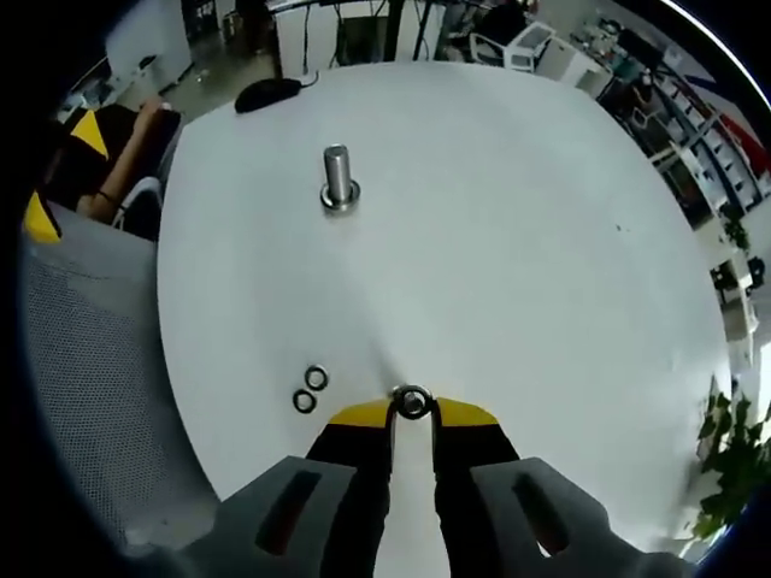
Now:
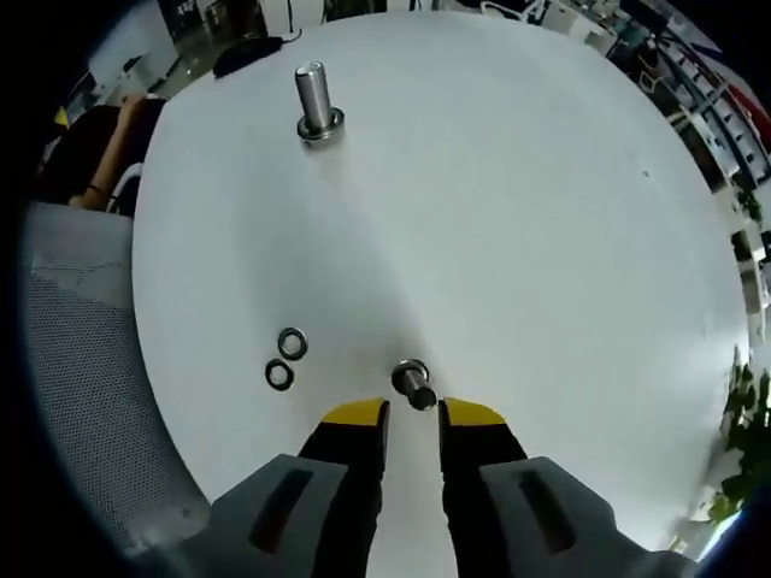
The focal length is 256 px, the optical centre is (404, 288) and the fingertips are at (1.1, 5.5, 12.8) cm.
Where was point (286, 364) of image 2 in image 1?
[310, 393]
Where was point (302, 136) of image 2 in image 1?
[324, 204]
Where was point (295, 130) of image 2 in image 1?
[318, 197]
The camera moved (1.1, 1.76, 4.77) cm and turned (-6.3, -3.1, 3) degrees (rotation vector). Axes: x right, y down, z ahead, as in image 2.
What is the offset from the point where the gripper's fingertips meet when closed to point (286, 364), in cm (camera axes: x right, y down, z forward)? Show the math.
Same point in image 1: (310, 393)
Lens distortion: significant, but it mostly cancels in the depth
Without the rotation = (310, 393) rotated by (6.3, 3.1, -3) degrees = (333, 364)
Shift in x = 333 − 286 = 47 px
Pixels from centre = 333 − 404 = -71 px
Depth = (focal length × move right − pixels from centre × move ahead) ÷ shift = (256 × 1.1 − (-71) × 4.77) ÷ 47 = (281.6 − (-338.67)) ÷ 47 = 620.27 ÷ 47 = 13.2 cm
Right of the camera ≈ -6.8 cm
Down from the camera ≈ 4.4 cm
Offset = (right, down, depth) − fingertips = (-6.8, 4.4, 13.2) − (1.1, 5.5, 12.8) = (-7.9, -1.1, 0.4) cm
If I closed now, would that point be between the fingertips? no
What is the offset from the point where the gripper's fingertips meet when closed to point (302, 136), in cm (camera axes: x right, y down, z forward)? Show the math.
Same point in image 1: (324, 204)
Lens distortion: too large to triangulate
Depth ≈ 14.7 cm
Right of the camera ≈ -7.2 cm
Down from the camera ≈ -10.8 cm
Offset = (right, down, depth) − fingertips = (-7.2, -10.8, 14.7) − (1.1, 5.5, 12.8) = (-8.3, -16.3, 1.9) cm
If I closed now, would that point be between the fingertips? no
